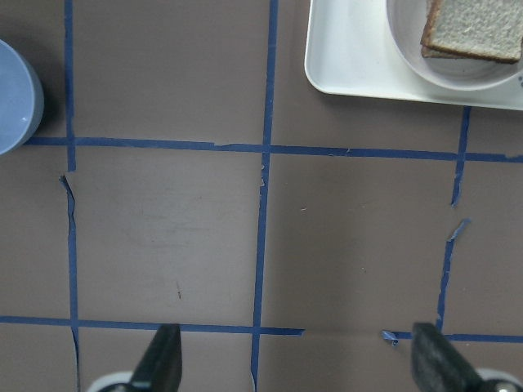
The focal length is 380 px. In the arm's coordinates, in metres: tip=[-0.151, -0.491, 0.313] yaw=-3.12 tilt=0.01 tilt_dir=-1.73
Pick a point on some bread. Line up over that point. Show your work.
Bread: at (470, 28)
Going straight down, the gripper lands at: (275, 217)
Error right in the image ≈ 0.217 m
Error up in the image ≈ 0.210 m
Image right, in the arm's axes = (cos(yaw), sin(yaw)) = (cos(-3.12), sin(-3.12)) = (-1.000, -0.022)
Image up, in the arm's axes = (-sin(yaw), cos(yaw)) = (0.022, -1.000)
Move = error right · image right + error up · image up = 0.217 · (-1.000, -0.022) + 0.210 · (0.022, -1.000) = (-0.212, -0.215) m
New position = tip + move = (-0.151, -0.491) + (-0.212, -0.215) = (-0.363, -0.706) m
Distance to move = √((-0.212)² + (-0.215)²) = 0.302 m
Already lined up (within 0.02 m)? 0.302 ≥ 0.02, so no
